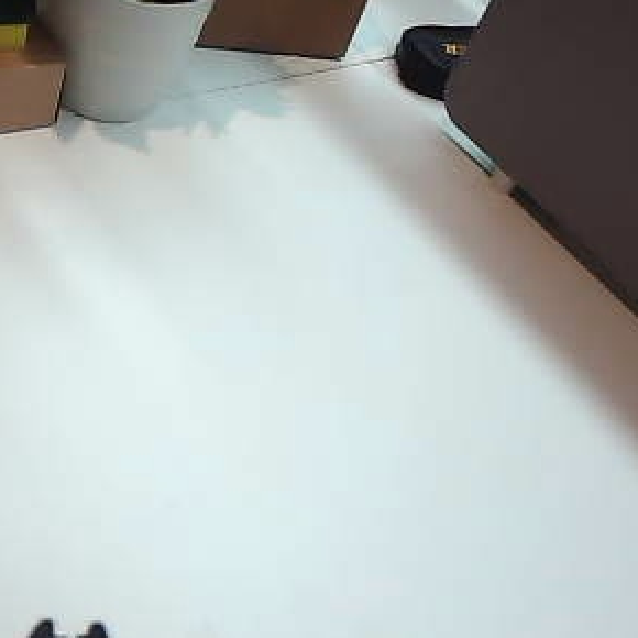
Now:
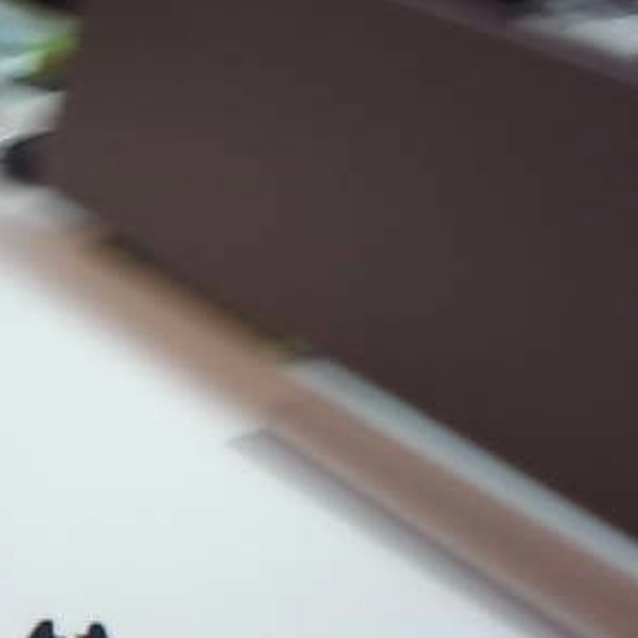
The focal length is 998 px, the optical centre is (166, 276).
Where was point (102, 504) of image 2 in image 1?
[486, 578]
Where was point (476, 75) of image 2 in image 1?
out of view
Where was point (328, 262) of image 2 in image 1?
out of view
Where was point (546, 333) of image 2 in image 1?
out of view
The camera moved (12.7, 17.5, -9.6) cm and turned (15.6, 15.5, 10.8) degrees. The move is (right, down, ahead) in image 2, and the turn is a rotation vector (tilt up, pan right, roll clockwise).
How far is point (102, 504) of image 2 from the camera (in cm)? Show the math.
In image 1: (486, 578)
Lens distortion: small
With the camera's turn undone = (486, 578) rotated by (-15.6, -15.5, -10.8) degrees = (306, 833)
Parallax in y = 833 − 504 = 329 px
Pixels from centre = 833 − 276 = 557 px
Depth = (focal length × move down − pixels from centre × move ahead) ÷ parallax = (998 × 17.5 − 557 × (-9.6)) ÷ 329 = (17465 − (-5347.2)) ÷ 329 = 22812.2 ÷ 329 = 69.3 cm
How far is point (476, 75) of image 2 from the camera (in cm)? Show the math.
In image 1: out of view, so can't triangulate
Depth by eye ≈ 73.8 cm
